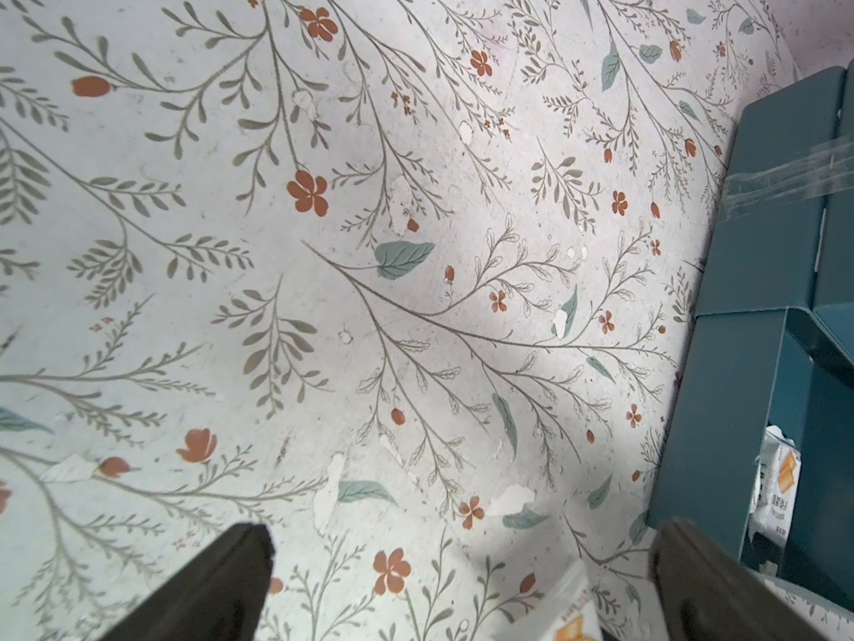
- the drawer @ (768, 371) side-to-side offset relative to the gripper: 7 inches right
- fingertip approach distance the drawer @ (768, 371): 6 inches
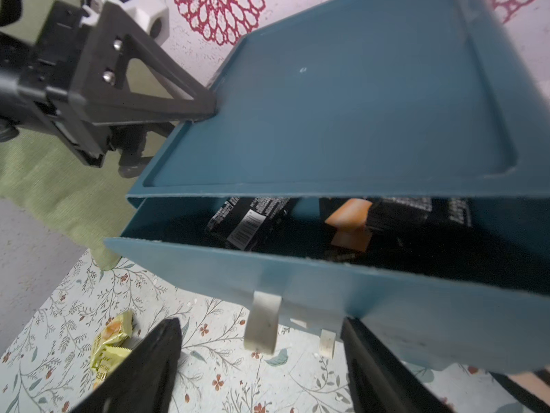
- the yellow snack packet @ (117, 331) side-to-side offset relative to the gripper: 9 inches left
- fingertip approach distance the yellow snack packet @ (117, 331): 7 inches
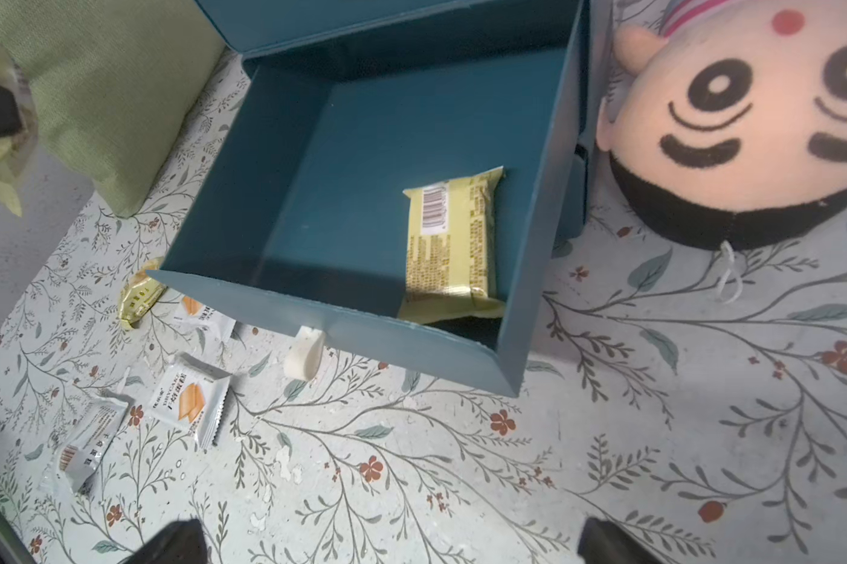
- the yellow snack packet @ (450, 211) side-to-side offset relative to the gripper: 1 inch right
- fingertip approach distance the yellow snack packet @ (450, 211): 6 inches
